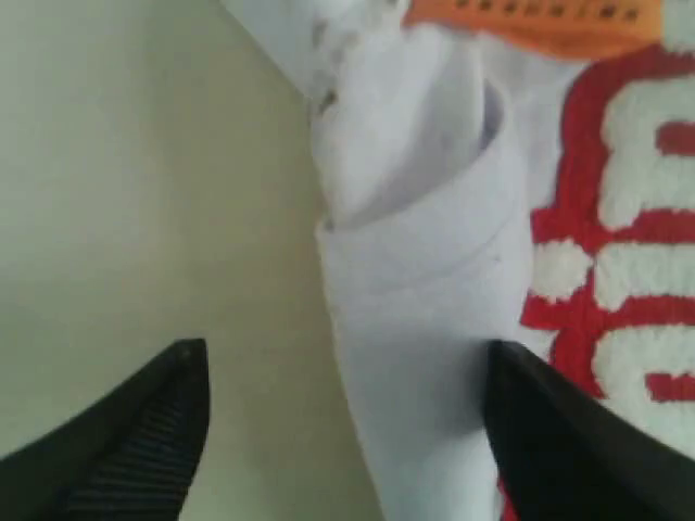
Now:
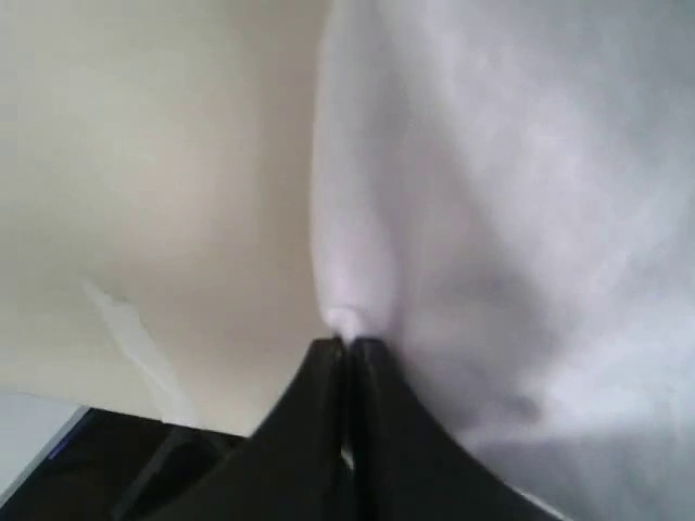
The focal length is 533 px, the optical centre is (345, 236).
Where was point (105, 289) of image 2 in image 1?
out of view
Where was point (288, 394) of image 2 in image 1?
on the gripper
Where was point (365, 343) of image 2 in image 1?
on the gripper
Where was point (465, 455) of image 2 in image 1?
on the gripper
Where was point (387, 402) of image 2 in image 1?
on the gripper
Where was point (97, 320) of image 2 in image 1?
out of view
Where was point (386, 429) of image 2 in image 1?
on the gripper
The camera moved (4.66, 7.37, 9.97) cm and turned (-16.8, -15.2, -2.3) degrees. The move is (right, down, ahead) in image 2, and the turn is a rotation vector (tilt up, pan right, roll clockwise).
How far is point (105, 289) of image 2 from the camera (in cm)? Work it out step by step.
Match in image 1: out of view, so can't triangulate
Depth ≈ 19.3 cm
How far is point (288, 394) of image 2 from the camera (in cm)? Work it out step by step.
Match in image 1: it moves with the camera, so can't triangulate
Depth ≈ 9.0 cm
